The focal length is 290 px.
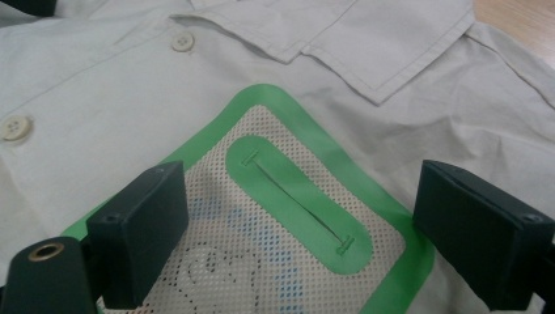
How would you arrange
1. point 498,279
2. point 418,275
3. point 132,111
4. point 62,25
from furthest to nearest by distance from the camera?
point 62,25
point 132,111
point 418,275
point 498,279

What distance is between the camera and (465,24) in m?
0.137

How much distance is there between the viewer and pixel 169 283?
0.088 metres

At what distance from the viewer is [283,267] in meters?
0.089

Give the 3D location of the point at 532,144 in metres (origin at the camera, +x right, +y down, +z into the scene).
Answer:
(0.097, -0.005, 0.107)

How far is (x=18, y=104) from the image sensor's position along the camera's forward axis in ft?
0.377

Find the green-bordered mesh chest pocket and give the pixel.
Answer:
[295,203]

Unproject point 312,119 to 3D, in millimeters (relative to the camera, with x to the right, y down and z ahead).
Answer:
(13, -14, 109)

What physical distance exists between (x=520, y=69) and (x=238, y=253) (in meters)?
0.143

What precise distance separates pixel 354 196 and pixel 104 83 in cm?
11.2

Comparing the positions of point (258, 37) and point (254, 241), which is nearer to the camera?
point (254, 241)

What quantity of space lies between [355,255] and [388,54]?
9.0 centimetres

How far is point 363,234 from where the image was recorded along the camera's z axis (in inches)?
3.71

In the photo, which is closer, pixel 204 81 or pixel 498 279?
pixel 498 279

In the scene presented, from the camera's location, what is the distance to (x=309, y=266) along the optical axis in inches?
3.51

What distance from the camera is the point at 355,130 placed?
0.108 meters

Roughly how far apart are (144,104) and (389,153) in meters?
0.099

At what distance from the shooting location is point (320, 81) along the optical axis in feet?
0.382
